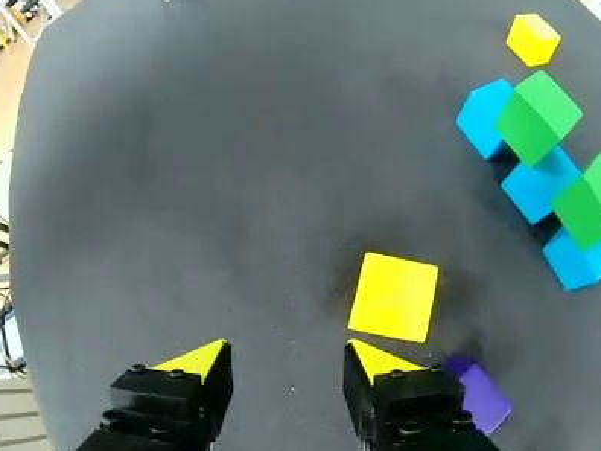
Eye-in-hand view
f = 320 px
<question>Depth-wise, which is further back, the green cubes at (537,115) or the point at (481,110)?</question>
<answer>point at (481,110)</answer>
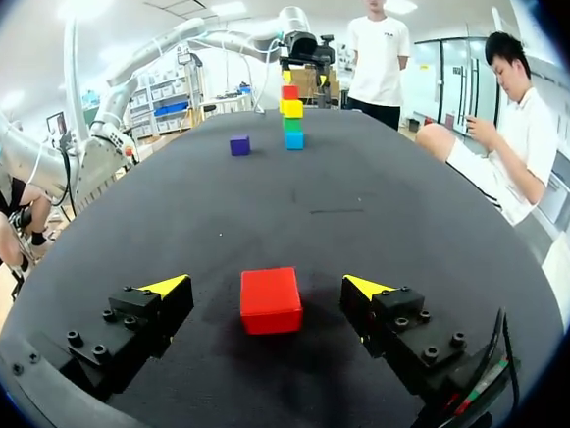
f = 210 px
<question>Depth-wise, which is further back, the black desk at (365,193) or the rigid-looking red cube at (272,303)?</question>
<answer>black desk</answer>
